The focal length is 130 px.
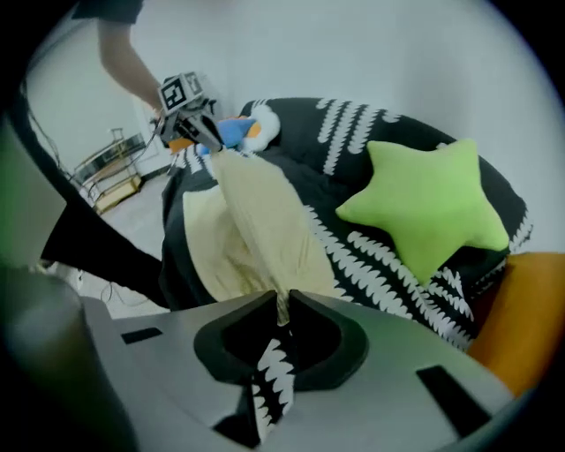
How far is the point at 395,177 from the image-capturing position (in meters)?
0.200

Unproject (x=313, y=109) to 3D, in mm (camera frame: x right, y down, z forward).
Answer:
(118, -451, 422)

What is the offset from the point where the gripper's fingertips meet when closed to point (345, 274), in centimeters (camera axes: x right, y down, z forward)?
(11.4, 3.2, 10.4)

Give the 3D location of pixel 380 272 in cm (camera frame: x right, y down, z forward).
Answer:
(16.5, 8.0, 19.1)

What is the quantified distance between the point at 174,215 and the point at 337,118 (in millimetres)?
594

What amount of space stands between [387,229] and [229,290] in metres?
0.298

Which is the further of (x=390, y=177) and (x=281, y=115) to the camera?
(x=281, y=115)

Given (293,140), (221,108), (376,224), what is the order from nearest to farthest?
(376,224) → (293,140) → (221,108)

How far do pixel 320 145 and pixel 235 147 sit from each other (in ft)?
1.477

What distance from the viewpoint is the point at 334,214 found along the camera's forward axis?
31.7 centimetres

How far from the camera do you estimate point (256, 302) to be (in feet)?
0.258

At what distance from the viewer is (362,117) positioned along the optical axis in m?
0.305

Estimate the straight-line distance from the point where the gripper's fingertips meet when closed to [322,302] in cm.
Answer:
4.3

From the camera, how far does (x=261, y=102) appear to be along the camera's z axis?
651 mm

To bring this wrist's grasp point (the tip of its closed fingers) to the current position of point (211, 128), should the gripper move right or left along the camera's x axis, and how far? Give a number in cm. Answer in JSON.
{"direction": "left", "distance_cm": 16.6}

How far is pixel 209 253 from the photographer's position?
0.720 ft

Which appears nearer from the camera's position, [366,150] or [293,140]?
[366,150]

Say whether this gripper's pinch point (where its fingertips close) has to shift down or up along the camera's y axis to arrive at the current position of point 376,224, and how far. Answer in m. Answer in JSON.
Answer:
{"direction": "up", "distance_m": 0.054}

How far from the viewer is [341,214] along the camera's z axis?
1.017 ft

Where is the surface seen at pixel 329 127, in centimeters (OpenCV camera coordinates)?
(16.2, -34.2, 39.4)

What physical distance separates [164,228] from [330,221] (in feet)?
1.444

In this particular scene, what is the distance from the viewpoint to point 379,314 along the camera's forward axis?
0.053m

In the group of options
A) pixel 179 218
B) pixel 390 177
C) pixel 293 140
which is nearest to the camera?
pixel 390 177

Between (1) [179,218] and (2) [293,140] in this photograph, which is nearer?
(1) [179,218]

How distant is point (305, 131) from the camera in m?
0.479

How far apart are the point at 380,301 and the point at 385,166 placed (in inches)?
10.06

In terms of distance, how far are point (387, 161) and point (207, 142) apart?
388mm
